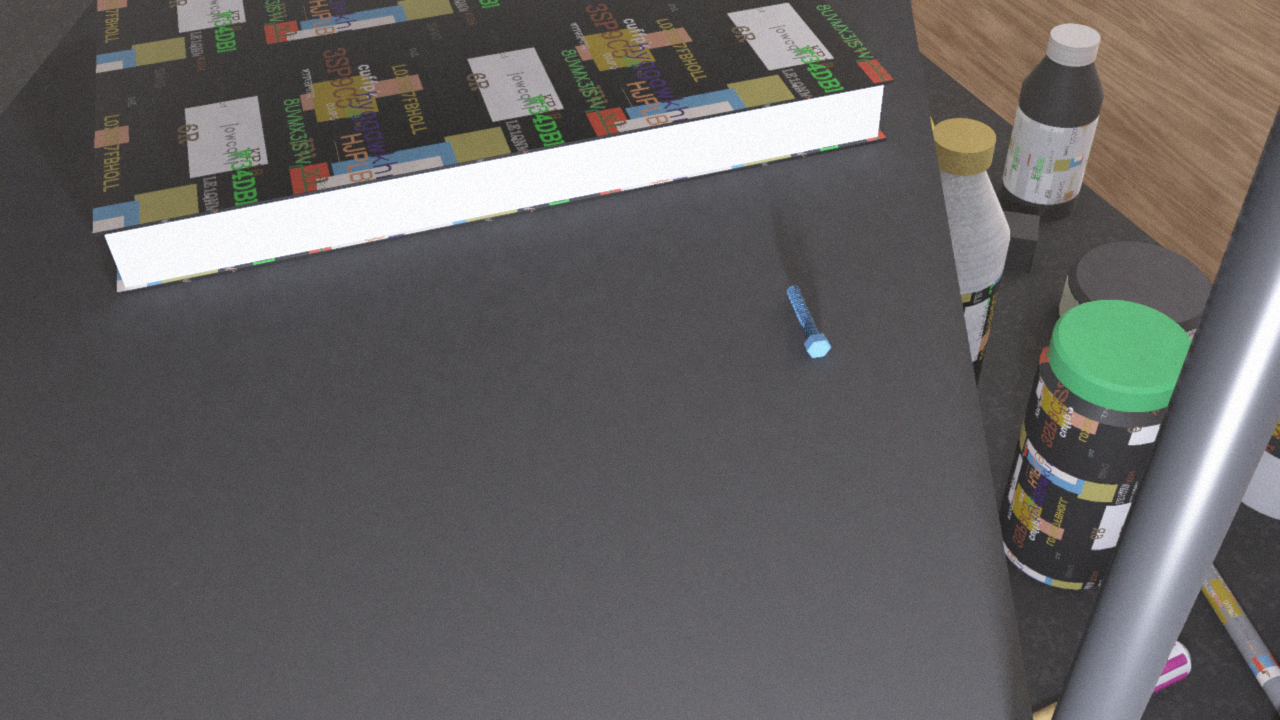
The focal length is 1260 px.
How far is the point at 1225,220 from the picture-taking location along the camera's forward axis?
1.196m

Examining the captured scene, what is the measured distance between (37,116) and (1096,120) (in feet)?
2.145

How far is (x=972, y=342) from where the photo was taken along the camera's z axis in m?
0.662

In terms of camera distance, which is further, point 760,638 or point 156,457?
point 156,457

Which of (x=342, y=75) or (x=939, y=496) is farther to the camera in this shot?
(x=342, y=75)

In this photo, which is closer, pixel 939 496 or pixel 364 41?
pixel 939 496

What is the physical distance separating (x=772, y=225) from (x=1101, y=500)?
339 millimetres

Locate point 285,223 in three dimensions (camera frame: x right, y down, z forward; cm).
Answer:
(-8.4, -3.2, 30.0)

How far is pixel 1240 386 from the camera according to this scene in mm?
125

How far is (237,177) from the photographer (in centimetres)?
30.0

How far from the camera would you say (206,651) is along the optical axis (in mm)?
225

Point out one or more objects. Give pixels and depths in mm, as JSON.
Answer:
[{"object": "bottle", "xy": [1054, 127], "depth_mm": 803}, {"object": "jar", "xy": [1088, 438], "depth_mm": 558}]

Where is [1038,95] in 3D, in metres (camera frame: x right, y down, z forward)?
(0.253, -0.168, 0.799)

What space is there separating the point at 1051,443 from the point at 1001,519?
0.081 meters

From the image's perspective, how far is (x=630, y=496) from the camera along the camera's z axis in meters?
0.249

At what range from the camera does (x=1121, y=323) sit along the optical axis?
566 mm

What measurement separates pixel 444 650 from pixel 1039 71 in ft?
2.250

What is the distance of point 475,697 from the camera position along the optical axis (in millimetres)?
217
